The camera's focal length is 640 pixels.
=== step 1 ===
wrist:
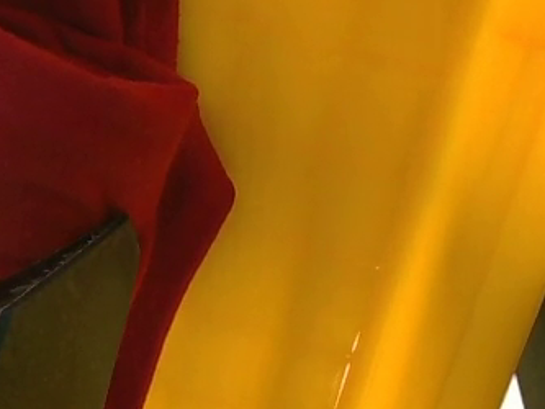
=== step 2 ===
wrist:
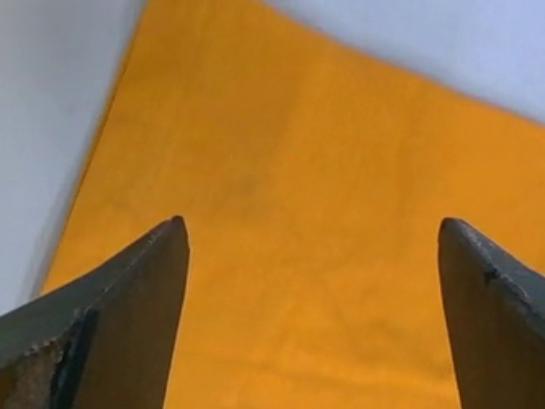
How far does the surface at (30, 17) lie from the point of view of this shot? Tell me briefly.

That's 19.6 cm.

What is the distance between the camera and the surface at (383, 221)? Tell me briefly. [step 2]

The depth is 22.4 cm.

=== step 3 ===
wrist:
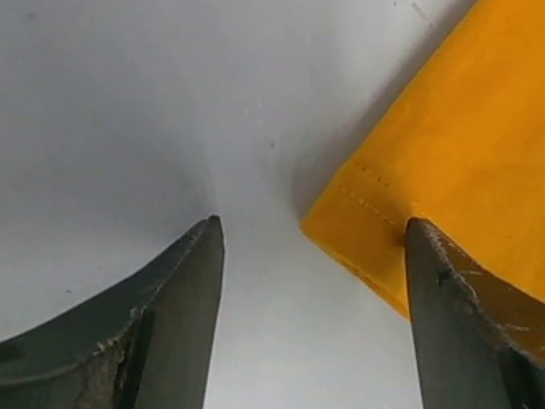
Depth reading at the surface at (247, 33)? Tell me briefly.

The surface at (247, 33) sits about 14.2 cm away.

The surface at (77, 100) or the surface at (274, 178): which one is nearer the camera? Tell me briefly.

The surface at (77, 100) is closer to the camera.

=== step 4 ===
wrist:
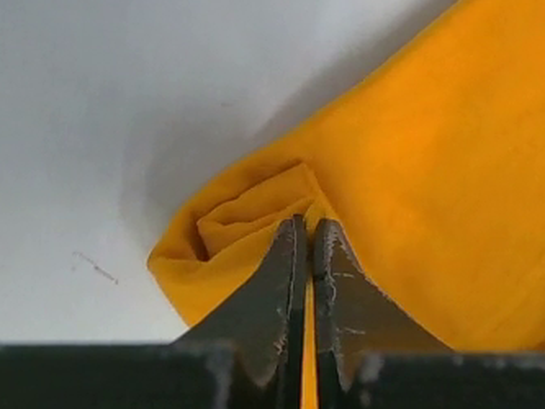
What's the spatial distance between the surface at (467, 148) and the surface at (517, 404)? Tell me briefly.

It comes to 17.0 cm.

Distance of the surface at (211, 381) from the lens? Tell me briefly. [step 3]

The depth is 16.9 cm.

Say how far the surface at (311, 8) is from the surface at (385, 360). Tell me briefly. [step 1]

That's roughly 8.7 cm.

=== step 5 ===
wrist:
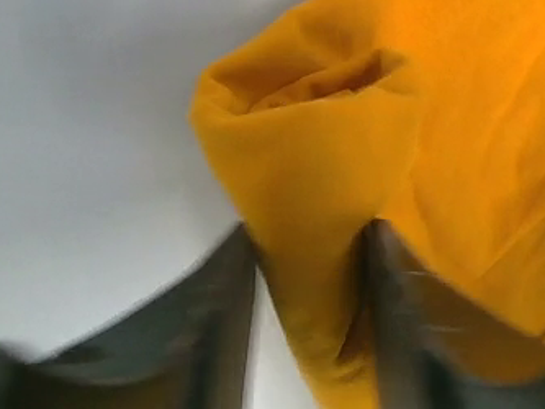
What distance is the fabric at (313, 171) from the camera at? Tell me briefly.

Around 13.4 cm.

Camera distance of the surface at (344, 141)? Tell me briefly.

Depth: 13.3 cm.

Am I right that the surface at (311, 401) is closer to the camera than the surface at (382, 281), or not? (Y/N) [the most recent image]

N

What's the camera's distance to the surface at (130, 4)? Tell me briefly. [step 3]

13.1 cm from the camera.

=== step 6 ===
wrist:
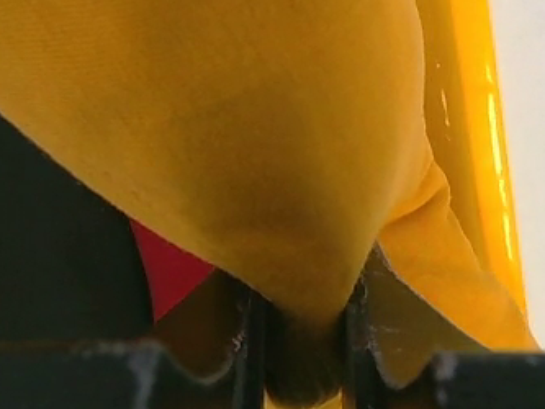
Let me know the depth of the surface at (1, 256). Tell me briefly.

Close to 28.1 cm.

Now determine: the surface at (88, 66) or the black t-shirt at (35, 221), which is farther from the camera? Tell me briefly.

Farther: the black t-shirt at (35, 221)

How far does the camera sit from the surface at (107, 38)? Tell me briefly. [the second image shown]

It's 20.1 cm away.

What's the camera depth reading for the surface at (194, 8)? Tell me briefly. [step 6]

Looks like 7.5 cm.

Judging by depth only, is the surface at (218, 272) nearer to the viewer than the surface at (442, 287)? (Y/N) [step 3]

N

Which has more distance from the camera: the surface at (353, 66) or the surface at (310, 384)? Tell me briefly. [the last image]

That's the surface at (310, 384).

